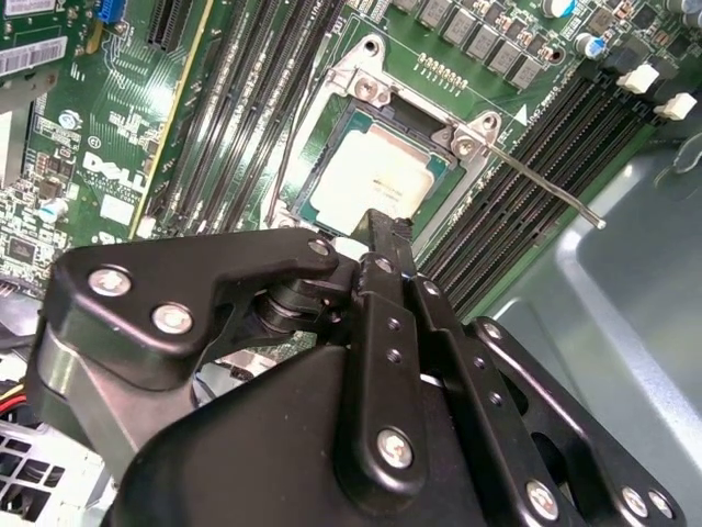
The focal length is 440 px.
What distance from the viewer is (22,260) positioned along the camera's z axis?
21.3 centimetres

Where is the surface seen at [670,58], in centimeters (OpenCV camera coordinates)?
(12.1, -7.6, 16.2)

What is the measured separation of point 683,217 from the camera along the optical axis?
15.8 cm

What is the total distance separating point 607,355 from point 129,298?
6.34 inches

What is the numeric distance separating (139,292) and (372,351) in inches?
1.63

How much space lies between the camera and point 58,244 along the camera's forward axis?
0.208m

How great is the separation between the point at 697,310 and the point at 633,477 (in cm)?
8.1

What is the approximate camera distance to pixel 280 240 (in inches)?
4.18

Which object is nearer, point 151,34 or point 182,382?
point 182,382

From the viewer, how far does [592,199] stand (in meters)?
0.195

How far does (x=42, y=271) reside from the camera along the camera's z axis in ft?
0.712

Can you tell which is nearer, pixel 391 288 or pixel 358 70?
pixel 391 288

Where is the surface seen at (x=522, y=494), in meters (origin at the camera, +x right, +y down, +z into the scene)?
(0.027, 0.036, 0.066)

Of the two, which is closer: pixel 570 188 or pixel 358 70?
pixel 358 70

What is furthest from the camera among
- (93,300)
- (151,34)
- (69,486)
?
(69,486)

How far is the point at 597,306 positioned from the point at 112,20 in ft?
0.690

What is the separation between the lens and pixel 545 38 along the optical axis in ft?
0.517

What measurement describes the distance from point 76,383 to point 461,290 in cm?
18.4

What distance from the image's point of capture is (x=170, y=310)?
7.0 cm

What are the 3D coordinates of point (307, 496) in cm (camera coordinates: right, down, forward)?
(-0.6, 3.1, 5.7)

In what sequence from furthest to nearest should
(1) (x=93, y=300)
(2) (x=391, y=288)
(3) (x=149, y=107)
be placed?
(3) (x=149, y=107)
(2) (x=391, y=288)
(1) (x=93, y=300)

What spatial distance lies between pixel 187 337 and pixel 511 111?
156mm

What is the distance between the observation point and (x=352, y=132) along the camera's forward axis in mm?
172
